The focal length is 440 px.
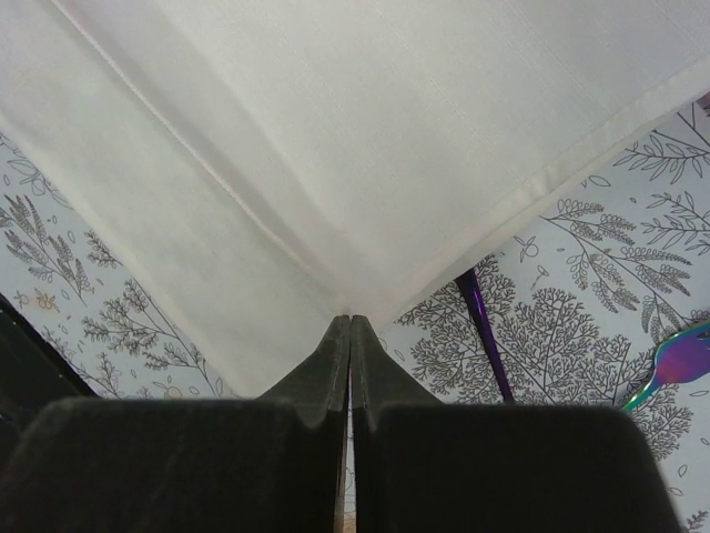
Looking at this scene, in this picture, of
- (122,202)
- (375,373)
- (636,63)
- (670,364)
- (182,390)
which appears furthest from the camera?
(182,390)

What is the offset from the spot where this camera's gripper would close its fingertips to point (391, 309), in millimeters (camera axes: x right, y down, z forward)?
(19, 0, 67)

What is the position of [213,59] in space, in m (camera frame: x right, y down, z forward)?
(-0.066, -0.098, 0.201)

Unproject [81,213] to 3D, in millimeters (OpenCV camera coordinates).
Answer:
(-151, -32, 238)

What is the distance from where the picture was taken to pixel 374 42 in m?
0.185

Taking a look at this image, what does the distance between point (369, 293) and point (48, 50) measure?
201 millimetres

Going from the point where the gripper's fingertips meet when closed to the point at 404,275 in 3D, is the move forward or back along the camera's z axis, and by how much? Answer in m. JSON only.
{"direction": "forward", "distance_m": 0.061}

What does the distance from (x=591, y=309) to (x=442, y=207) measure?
0.083 meters

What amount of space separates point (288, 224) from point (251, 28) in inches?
3.53

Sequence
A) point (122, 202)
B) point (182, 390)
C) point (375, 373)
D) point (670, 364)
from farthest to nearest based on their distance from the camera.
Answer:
1. point (182, 390)
2. point (122, 202)
3. point (670, 364)
4. point (375, 373)

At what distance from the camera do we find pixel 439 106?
18.7cm

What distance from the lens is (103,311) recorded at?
252 millimetres

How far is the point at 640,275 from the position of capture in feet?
0.624

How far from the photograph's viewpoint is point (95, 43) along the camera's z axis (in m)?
0.209

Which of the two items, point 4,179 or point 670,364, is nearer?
point 670,364

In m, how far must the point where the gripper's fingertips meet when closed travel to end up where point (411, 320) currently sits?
0.074

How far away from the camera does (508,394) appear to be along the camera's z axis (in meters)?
0.214

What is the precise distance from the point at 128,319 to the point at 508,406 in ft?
0.855

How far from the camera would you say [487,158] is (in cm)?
18.9

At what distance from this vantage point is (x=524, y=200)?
0.622 feet

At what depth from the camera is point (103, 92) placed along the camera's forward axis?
0.706ft

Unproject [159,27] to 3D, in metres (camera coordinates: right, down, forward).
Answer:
(-0.092, -0.114, 0.202)

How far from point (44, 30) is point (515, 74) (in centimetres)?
22.4

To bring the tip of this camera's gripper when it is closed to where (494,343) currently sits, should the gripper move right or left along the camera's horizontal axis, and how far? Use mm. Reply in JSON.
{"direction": "right", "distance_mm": 68}

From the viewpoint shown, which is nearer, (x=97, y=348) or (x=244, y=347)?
(x=244, y=347)

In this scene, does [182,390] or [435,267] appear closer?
[435,267]

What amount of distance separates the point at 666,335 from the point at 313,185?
0.575 feet
